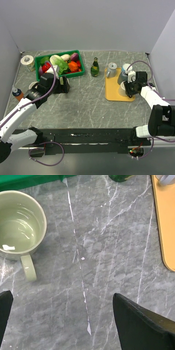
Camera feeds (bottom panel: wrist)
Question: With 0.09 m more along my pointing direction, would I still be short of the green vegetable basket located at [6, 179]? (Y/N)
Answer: Y

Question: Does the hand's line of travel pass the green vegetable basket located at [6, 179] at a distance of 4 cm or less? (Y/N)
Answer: N

